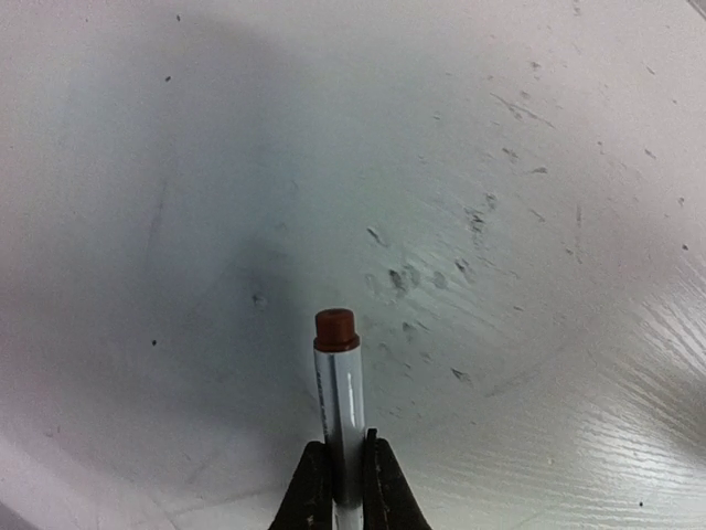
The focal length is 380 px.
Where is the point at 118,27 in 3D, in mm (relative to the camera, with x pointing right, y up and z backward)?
(-72, 76, -90)

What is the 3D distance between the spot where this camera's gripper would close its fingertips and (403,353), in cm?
3.2

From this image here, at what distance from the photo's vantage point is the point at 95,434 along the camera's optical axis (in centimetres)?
10.8

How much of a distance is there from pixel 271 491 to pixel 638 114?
179mm

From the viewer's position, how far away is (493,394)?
10.7 centimetres

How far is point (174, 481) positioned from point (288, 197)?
4.17 inches

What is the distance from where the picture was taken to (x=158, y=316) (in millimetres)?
102

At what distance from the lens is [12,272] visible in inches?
3.93

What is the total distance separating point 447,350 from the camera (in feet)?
0.34

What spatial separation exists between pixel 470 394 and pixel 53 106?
0.537ft

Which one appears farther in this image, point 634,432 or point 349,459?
point 634,432

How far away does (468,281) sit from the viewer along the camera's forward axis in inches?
4.03

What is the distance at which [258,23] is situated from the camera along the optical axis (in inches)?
3.59

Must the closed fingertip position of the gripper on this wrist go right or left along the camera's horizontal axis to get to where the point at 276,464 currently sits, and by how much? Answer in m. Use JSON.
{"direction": "left", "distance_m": 0.024}

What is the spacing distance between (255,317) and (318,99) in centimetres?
6.2

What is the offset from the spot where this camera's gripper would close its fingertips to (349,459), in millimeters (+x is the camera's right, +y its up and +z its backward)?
(-1, 3, 7)

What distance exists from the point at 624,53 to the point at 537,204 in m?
0.07

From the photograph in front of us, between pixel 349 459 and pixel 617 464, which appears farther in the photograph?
pixel 617 464

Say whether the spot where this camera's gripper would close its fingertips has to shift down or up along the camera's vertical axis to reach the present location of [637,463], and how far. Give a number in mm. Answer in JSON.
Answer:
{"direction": "down", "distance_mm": 33}

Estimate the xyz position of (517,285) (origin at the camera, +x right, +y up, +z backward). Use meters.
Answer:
(0.050, -0.006, -0.103)

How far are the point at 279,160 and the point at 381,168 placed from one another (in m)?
0.03

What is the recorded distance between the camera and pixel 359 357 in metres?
0.09

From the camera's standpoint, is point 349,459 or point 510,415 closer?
point 349,459

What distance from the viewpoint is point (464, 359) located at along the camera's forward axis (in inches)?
4.15

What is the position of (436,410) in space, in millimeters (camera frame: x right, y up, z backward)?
(28, -44, -108)
